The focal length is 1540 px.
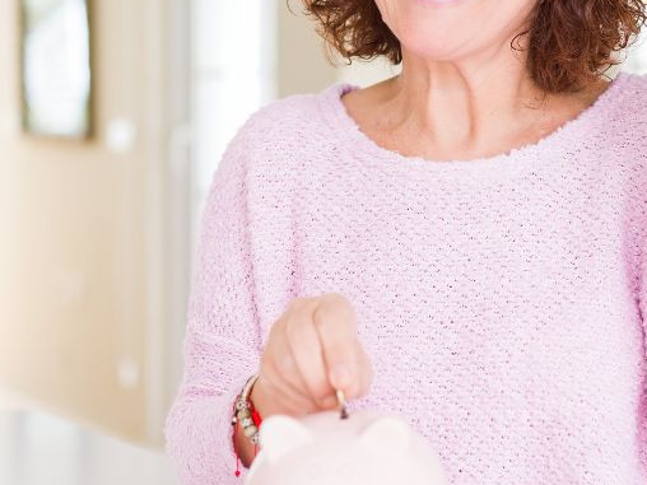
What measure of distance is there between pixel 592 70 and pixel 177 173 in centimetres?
366

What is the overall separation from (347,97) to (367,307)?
299mm

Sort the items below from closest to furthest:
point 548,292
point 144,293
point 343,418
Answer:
point 343,418, point 548,292, point 144,293

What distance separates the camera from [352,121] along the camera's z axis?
5.24 feet

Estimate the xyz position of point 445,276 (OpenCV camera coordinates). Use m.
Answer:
(0.11, 0.03, 1.46)

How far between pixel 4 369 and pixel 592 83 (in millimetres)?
5139

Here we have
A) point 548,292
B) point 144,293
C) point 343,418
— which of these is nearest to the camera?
point 343,418

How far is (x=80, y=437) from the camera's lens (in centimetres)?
164

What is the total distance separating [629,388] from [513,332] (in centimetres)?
12

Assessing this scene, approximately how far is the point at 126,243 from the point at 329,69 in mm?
2052

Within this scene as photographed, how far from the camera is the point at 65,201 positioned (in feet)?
18.9

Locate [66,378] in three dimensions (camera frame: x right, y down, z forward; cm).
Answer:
(-96, 51, 585)

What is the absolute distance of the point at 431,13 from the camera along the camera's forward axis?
1.44 metres

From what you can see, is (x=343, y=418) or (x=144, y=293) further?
(x=144, y=293)

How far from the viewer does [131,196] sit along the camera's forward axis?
5266 mm

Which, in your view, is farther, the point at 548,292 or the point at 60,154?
the point at 60,154

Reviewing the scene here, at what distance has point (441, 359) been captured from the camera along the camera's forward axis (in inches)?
56.7

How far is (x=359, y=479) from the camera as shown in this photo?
3.16 ft

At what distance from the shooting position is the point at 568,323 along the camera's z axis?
1.41 metres

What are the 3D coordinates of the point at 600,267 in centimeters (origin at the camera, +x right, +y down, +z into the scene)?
(26, 2, 143)

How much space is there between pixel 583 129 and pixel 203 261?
402mm

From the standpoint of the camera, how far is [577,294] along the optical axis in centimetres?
142

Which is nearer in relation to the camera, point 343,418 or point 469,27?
point 343,418
